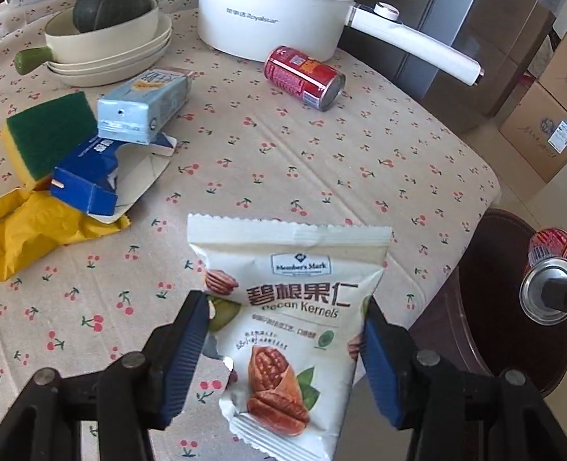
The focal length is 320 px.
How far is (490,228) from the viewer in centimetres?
37.1

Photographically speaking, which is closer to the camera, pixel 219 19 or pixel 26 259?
pixel 26 259

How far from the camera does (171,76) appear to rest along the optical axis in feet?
0.85

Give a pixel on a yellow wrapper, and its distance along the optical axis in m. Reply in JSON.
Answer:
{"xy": [32, 230], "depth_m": 0.175}

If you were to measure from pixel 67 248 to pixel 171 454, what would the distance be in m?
0.17

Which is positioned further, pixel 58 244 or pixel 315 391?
pixel 58 244

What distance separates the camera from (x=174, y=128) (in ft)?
0.92

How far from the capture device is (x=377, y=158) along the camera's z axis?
31.3 centimetres

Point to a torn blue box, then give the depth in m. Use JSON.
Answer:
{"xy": [93, 184], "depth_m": 0.193}

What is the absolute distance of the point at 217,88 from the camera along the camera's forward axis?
12.94 inches

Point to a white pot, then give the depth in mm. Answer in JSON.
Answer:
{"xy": [278, 12], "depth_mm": 303}

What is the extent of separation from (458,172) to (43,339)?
0.44 metres

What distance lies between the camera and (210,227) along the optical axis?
0.12 meters

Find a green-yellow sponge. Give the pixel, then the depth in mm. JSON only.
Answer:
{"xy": [47, 138], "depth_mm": 186}

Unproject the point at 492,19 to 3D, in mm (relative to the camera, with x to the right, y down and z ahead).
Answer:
(401, -393, 397)

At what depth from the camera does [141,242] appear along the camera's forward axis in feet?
0.72

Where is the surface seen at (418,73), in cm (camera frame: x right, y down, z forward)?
(24.6, -28.2, 48.5)

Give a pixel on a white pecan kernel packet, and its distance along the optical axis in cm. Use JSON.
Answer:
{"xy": [288, 322], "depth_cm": 11.3}

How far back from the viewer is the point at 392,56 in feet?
1.67

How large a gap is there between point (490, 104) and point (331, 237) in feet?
3.66

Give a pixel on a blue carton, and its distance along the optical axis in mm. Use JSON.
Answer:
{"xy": [144, 104], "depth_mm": 201}

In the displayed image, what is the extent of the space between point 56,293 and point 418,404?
22.9 cm

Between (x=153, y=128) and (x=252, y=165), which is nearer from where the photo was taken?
(x=153, y=128)
